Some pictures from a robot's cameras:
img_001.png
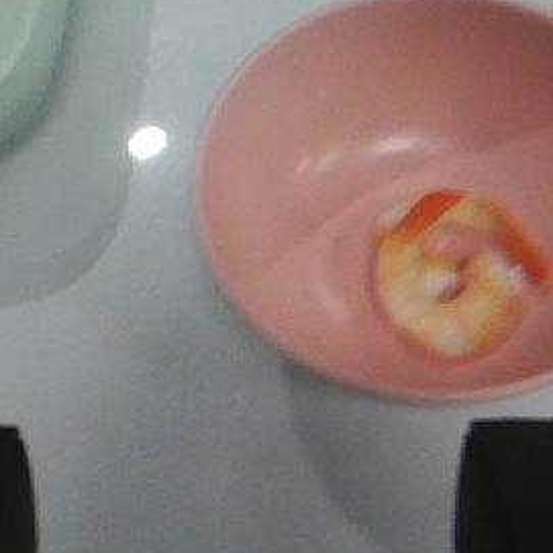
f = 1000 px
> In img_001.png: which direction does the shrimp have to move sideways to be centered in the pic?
left
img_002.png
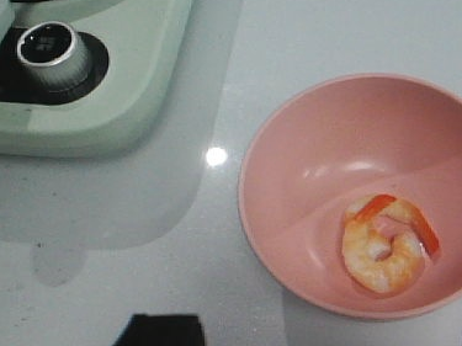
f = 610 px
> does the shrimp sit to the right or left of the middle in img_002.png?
right
